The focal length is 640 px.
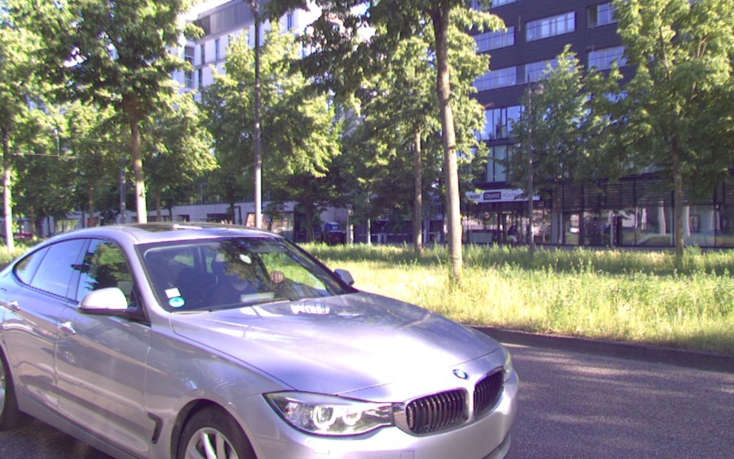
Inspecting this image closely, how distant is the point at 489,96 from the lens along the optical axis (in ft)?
169

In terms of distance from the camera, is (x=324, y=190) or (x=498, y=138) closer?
(x=324, y=190)

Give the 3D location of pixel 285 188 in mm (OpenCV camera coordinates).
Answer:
(-5658, -2801, 44891)

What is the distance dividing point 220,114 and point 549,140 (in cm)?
1662

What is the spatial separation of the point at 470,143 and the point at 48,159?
38151 millimetres

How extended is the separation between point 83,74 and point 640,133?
15164mm

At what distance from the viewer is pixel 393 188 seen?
39907 mm

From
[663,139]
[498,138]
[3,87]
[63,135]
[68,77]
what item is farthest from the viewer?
[498,138]

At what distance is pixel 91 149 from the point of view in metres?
43.0

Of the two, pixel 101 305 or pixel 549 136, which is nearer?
pixel 101 305

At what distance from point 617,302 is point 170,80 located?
1201cm

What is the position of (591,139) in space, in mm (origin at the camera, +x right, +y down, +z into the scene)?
(11980, -4644, 33257)

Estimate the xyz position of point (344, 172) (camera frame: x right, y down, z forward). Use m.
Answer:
(-1.55, -3.92, 45.28)

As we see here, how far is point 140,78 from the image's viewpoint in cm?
1585

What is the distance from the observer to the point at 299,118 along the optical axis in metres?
30.1

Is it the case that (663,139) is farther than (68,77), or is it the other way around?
(663,139)

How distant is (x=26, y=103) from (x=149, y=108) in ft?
32.6

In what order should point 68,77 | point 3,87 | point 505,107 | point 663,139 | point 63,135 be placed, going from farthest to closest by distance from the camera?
1. point 505,107
2. point 63,135
3. point 3,87
4. point 663,139
5. point 68,77

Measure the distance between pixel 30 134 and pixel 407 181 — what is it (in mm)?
19584

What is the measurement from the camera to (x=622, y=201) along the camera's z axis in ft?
155

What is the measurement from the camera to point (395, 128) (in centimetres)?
2533

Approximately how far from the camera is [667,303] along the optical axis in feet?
26.5

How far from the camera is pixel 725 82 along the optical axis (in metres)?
17.7
